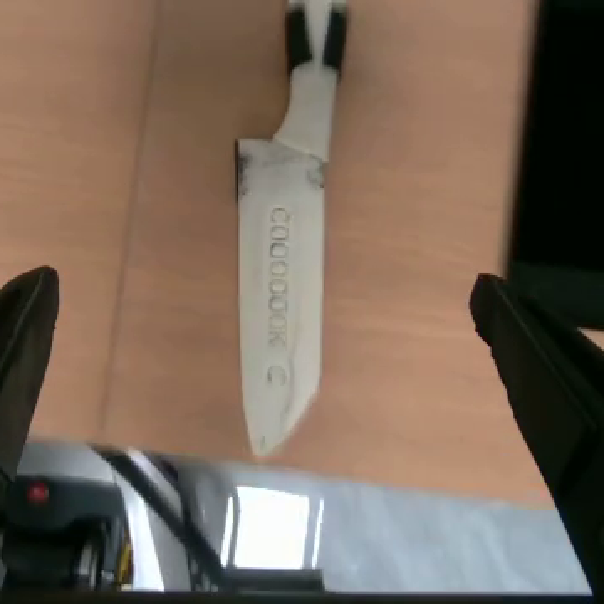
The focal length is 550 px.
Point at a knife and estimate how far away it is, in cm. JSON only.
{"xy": [282, 161], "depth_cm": 28.2}
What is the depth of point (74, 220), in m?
0.29
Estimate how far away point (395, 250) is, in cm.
29.0
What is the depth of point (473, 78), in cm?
29.4
